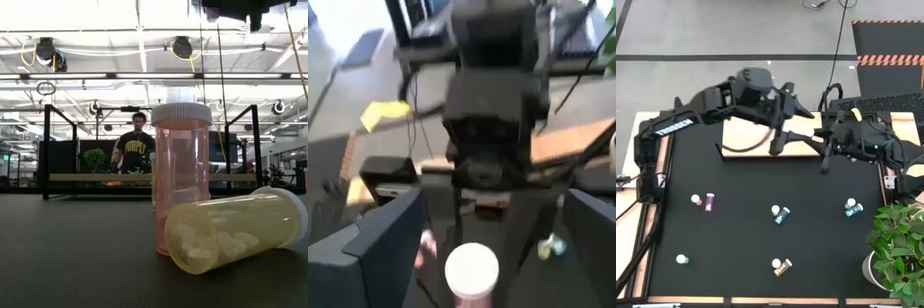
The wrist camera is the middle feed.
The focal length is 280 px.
The lateral move that lines the hand up with the white-capped pink bottle at (472, 275) is 0.4 in to the left.
Measured from the camera, the white-capped pink bottle at (472, 275) is 5.1 in away.
